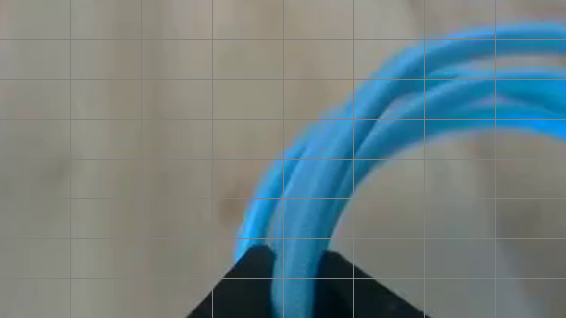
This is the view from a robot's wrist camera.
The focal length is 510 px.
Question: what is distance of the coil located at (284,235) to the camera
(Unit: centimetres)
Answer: The coil located at (284,235) appears at a camera distance of 9.1 cm.

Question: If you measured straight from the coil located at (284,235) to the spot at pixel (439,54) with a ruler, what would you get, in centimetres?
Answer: From the coil located at (284,235) to the spot at pixel (439,54) it is 5.5 cm.

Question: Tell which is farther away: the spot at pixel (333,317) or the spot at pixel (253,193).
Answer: Measured from the camera, the farther of the spot at pixel (333,317) and the spot at pixel (253,193) is the spot at pixel (253,193).

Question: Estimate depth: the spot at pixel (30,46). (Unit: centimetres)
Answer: The spot at pixel (30,46) is at a depth of 20.3 cm.

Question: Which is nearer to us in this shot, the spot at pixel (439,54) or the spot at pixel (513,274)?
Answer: For the spot at pixel (439,54) versus the spot at pixel (513,274), closer to the camera is the spot at pixel (439,54).

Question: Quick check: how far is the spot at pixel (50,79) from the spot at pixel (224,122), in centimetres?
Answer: The spot at pixel (224,122) lies at a distance from the spot at pixel (50,79) of about 7.3 cm.

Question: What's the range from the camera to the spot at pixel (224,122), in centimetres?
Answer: The spot at pixel (224,122) is at a depth of 18.5 cm.

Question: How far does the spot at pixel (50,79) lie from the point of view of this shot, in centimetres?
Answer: The z-distance from the camera to the spot at pixel (50,79) is 19.5 cm.

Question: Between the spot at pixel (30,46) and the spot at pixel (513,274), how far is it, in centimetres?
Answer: The distance separating the spot at pixel (513,274) and the spot at pixel (30,46) is roughly 19.8 cm.

